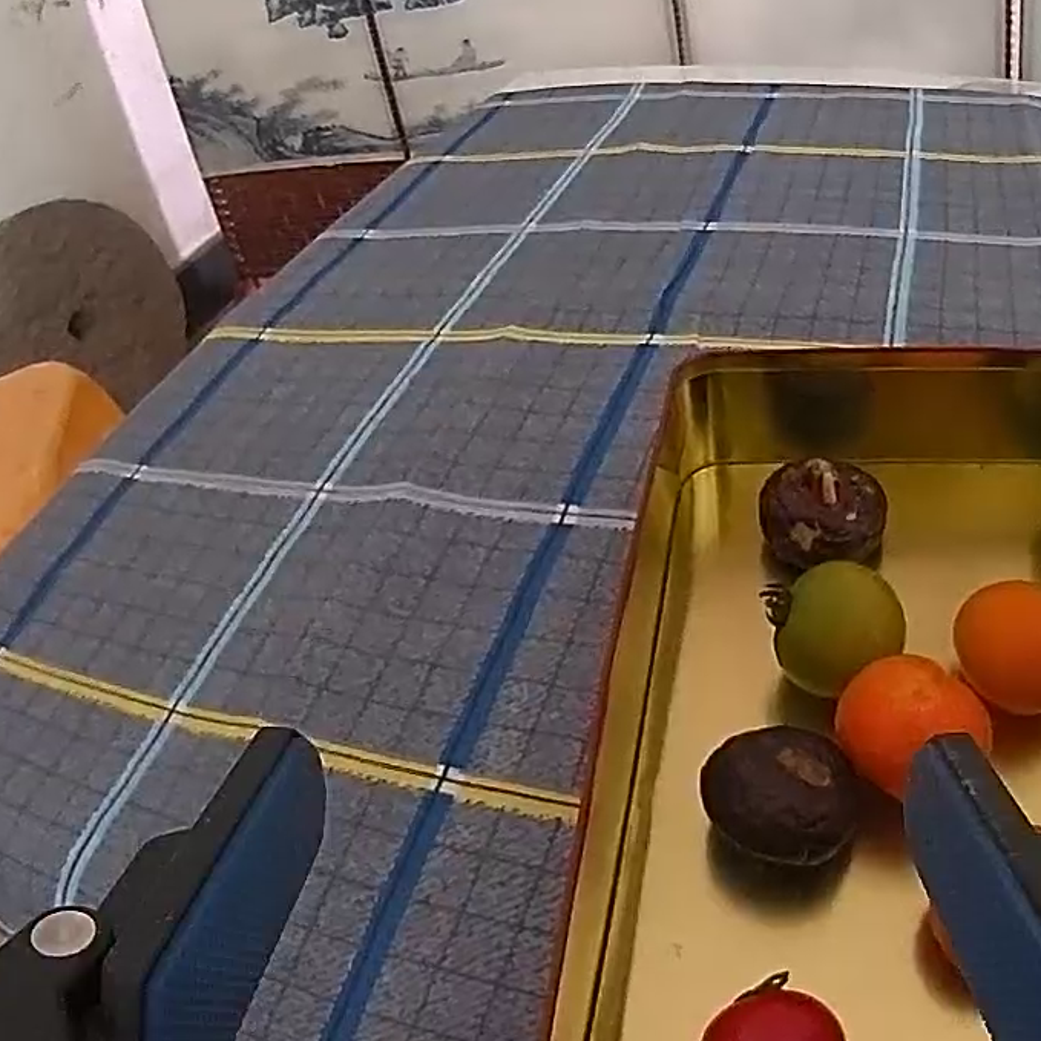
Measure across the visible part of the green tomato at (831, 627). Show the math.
Real size ~ 3.6 cm
Opposite edges: (775, 655), (896, 595)
Size in pixels = sqrt((896 - 775)**2 + (655 - 595)**2) = 135 px
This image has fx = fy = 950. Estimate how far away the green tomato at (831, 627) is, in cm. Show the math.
Depth = focal length * real size / size in pixels = 950 * 3.6 / 135 = 25.3 cm
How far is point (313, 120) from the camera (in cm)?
148.7
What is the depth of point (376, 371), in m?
0.421
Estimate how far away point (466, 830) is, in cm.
24.3
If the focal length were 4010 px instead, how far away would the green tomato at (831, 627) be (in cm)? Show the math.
Depth = focal length * real size / size in pixels = 4010 * 3.6 / 135 = 106.9 cm
